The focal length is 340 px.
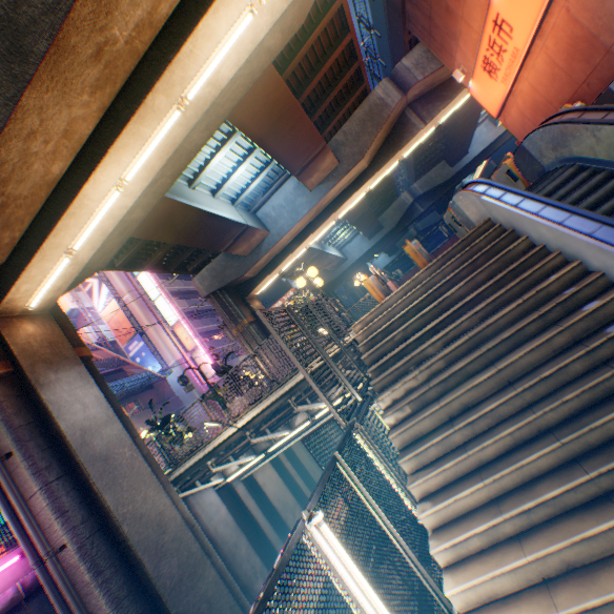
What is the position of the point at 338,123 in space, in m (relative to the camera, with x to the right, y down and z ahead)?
(1.68, -10.00, 18.64)

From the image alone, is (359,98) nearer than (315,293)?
Yes

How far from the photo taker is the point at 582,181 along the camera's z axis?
6923mm

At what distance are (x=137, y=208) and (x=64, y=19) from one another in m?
5.02

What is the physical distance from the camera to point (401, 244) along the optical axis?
63.6m

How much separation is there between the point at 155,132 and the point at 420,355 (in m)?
7.61

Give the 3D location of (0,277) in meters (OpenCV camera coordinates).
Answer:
(-8.16, -0.79, 8.90)

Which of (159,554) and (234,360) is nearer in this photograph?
(159,554)

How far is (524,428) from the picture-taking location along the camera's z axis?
4.40 metres

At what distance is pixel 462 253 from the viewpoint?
24.2 ft

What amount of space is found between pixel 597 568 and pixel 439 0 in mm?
15485

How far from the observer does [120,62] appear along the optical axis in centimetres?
677

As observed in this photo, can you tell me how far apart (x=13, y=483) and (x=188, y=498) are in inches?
227

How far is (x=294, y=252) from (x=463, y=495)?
18.2m

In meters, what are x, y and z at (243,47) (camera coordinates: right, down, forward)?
(-1.41, -5.70, 7.55)

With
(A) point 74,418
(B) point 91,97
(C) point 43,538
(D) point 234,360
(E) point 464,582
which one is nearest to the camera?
(E) point 464,582

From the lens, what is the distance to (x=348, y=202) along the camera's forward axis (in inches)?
792

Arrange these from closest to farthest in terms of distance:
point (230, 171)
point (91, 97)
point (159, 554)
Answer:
1. point (91, 97)
2. point (159, 554)
3. point (230, 171)

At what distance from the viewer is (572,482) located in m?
3.63

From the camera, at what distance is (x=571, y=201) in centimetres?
673

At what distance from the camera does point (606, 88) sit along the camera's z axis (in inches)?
314

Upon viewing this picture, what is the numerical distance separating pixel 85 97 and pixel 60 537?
9.72m

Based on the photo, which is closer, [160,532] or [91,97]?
[91,97]
